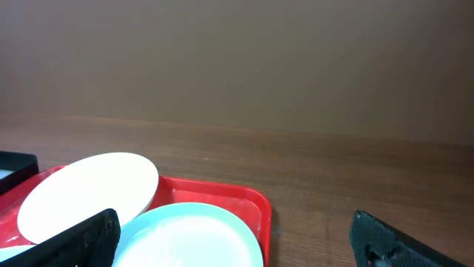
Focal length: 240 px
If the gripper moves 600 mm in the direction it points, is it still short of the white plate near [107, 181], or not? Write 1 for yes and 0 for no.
0
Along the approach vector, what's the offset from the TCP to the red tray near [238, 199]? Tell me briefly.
Around 231 mm forward.
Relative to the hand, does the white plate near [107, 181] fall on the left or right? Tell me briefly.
The white plate near [107, 181]? left.
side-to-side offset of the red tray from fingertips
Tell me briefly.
Roughly 4 mm to the right for the red tray.
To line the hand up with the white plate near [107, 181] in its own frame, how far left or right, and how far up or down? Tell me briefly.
Move 218 mm to the left and 173 mm down.
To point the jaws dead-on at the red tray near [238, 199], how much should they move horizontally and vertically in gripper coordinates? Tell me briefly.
It's 4 mm to the right and 182 mm down.
